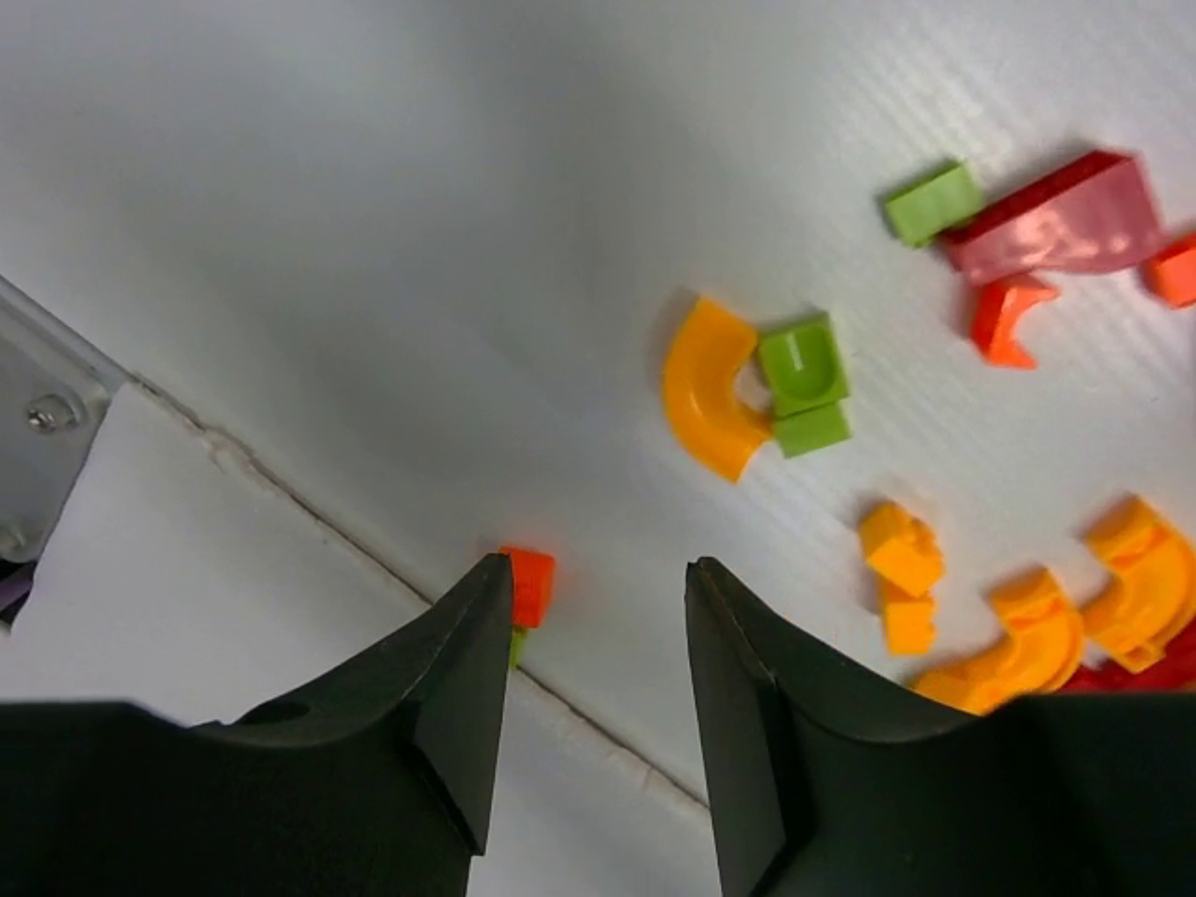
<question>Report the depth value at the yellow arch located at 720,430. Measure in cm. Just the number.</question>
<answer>17.2</answer>
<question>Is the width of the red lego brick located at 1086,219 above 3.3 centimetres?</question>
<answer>no</answer>
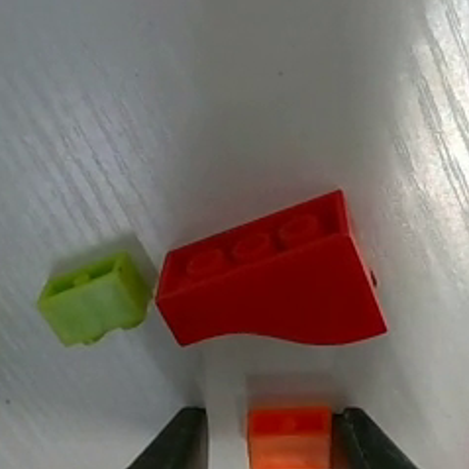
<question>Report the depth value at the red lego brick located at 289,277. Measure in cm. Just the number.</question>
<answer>11.6</answer>
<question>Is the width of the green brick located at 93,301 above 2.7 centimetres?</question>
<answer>no</answer>
